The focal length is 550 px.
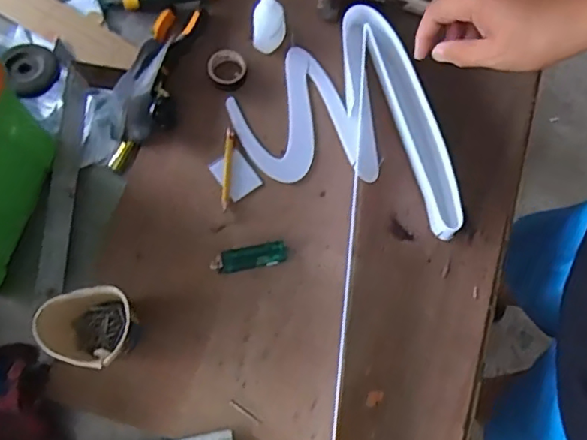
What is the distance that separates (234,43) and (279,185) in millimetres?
184

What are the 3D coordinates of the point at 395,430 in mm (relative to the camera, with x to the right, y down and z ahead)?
(102, 210, 547)

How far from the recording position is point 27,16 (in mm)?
680

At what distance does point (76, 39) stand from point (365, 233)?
0.424 meters

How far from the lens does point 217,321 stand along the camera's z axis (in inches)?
22.33

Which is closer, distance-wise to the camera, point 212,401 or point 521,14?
point 521,14

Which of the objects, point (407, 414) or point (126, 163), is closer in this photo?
point (407, 414)

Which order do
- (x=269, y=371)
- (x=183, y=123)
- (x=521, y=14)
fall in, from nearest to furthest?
(x=521, y=14), (x=269, y=371), (x=183, y=123)

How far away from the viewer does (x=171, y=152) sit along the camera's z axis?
24.56 inches

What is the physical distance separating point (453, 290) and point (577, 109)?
3.691ft

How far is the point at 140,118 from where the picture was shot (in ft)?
2.025

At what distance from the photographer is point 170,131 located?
629mm

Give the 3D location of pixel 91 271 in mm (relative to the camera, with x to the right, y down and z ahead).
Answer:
(-218, 55, 592)

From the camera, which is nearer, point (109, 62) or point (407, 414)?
point (407, 414)

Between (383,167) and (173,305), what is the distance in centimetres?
27.6

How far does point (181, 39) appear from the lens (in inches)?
25.51

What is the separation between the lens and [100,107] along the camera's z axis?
637 mm

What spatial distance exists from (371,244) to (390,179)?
8.0cm

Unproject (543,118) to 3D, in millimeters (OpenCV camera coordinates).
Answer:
(668, -272, 1465)

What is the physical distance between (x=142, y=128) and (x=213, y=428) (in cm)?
33.2

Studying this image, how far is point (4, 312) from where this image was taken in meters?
0.599

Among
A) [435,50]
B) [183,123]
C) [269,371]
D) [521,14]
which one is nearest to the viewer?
[521,14]

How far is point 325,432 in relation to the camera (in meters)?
0.547
